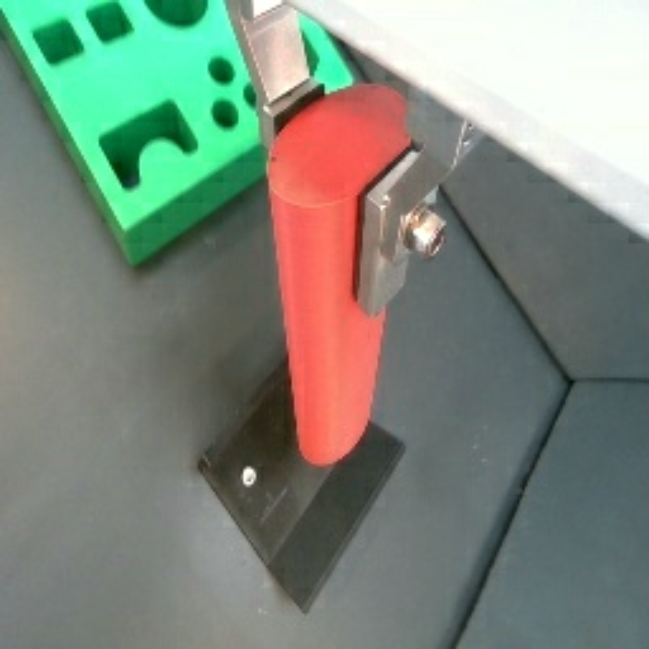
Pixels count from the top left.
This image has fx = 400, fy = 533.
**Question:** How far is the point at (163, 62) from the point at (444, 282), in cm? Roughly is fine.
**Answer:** Approx. 30 centimetres.

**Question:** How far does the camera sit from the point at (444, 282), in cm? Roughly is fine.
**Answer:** Approx. 41 centimetres.

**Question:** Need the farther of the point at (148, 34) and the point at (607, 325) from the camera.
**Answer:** The point at (607, 325).

